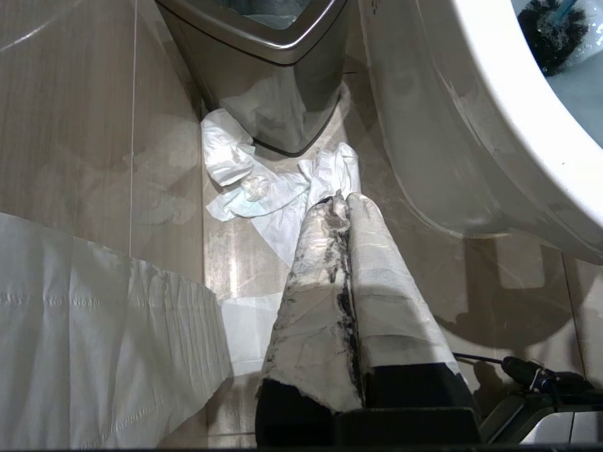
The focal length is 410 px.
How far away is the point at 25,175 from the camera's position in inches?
10.49

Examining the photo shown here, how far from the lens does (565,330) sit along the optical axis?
65.0 centimetres

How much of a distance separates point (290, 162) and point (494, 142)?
46.2 centimetres

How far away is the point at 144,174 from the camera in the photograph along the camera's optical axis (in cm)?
47.3

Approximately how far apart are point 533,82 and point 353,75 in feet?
1.727

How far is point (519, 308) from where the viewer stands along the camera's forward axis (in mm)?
660

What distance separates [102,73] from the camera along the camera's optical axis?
393 millimetres

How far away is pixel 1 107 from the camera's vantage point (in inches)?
9.94

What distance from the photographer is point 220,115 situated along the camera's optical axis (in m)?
0.728

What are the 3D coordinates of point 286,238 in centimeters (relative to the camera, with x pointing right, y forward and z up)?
(-2.4, 70.6, -2.2)

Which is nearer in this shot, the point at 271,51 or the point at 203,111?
the point at 271,51

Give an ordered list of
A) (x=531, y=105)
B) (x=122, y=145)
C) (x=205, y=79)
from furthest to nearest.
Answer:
(x=205, y=79), (x=122, y=145), (x=531, y=105)

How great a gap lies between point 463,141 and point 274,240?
1.268 feet

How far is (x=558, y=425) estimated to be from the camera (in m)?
0.421

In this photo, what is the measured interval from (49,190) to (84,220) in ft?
0.158

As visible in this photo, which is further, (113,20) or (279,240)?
(279,240)

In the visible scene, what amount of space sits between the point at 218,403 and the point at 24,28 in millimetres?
536

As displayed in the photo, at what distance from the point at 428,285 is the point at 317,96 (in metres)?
0.354

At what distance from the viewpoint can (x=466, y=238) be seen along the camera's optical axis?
691 mm

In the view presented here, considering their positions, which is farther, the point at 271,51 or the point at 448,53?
the point at 271,51

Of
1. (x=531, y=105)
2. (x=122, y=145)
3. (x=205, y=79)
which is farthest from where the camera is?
(x=205, y=79)

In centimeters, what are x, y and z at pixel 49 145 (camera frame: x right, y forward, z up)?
(-18.2, 29.7, 5.9)

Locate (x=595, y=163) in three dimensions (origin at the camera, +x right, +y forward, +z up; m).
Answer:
(0.204, 0.280, 0.043)
